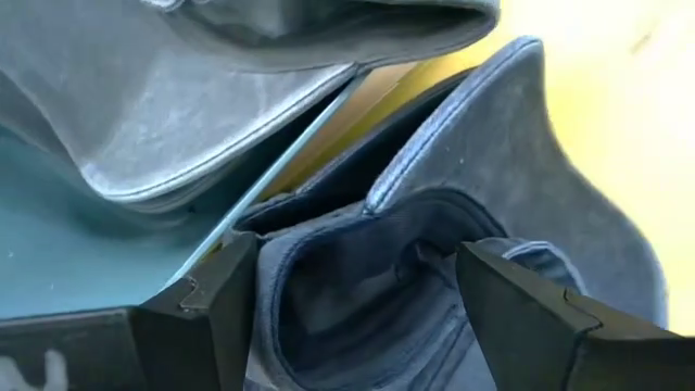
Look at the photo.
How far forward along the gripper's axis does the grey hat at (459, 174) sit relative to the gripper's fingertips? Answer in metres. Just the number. 0.026
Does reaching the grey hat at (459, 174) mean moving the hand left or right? right
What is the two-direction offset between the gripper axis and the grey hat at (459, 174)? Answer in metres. right by 0.029, then up by 0.020
